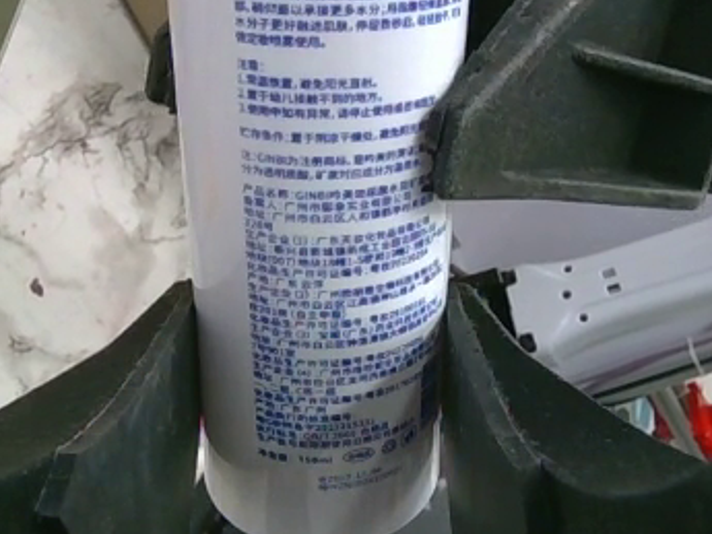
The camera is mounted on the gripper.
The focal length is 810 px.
### Find the distance between the surface at (36, 454) and the camera. (Unit: cm) Return JSON.
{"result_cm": 7.5}

### Find the distance between the surface at (285, 524) and the camera. (Unit: cm) Return JSON.
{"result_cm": 13.4}

### Find the distance between the surface at (564, 242) and the camera. (Unit: cm) Return JSON.
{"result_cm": 85.4}

### Find the distance between the surface at (609, 223) and the camera. (Unit: cm) Return JSON.
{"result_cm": 83.0}

